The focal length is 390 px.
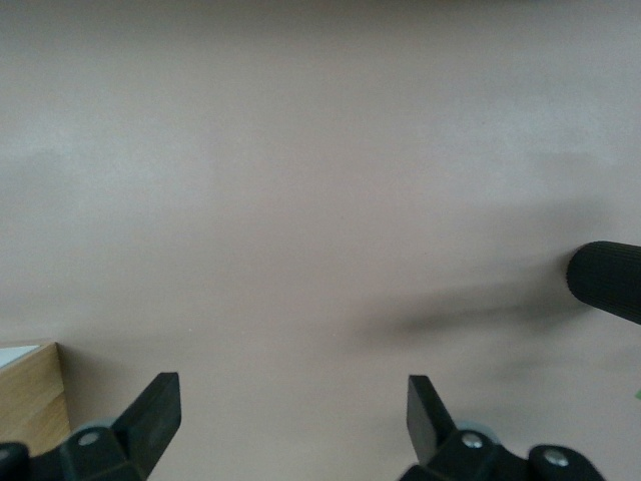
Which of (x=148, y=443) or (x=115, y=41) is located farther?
(x=115, y=41)

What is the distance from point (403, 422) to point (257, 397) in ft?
0.744

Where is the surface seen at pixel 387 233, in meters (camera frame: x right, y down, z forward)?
(0.091, -0.012, 0.556)

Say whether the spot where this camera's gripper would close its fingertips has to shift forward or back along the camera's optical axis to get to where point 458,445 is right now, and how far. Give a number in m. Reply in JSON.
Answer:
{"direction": "back", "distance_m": 0.059}

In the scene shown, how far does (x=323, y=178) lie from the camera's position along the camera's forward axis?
54.3 cm

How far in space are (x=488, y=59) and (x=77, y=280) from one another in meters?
0.654

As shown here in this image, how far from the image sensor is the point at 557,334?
585 mm

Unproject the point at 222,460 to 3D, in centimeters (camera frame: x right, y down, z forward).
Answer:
(-15.5, 33.7, 59.4)

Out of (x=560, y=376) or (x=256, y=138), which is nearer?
(x=256, y=138)

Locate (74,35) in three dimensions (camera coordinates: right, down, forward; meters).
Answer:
(-0.329, -0.274, 0.508)

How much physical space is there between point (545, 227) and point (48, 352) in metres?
0.737

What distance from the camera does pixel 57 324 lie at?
556 millimetres

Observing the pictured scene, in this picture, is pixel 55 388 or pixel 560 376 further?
pixel 560 376

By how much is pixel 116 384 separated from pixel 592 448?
74.5cm

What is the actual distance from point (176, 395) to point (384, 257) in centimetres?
43.2

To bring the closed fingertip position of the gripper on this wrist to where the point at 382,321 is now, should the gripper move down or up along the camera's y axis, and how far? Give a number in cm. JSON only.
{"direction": "down", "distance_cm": 5.7}

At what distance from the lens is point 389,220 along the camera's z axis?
55.3cm

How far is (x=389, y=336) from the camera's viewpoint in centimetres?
57.6

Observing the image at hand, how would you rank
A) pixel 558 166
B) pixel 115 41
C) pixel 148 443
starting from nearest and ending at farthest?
1. pixel 148 443
2. pixel 115 41
3. pixel 558 166

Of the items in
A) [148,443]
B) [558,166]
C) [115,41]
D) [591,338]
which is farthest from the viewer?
[591,338]

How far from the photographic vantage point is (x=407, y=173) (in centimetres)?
54.6

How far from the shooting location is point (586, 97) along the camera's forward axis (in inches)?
21.28

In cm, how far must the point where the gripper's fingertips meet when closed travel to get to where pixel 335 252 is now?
39.6

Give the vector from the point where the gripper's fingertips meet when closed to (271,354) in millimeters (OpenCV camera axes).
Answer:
(-65, 106, 410)

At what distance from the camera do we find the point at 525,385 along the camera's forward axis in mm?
594

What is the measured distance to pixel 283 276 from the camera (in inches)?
21.99

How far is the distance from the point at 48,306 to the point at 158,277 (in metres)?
0.166
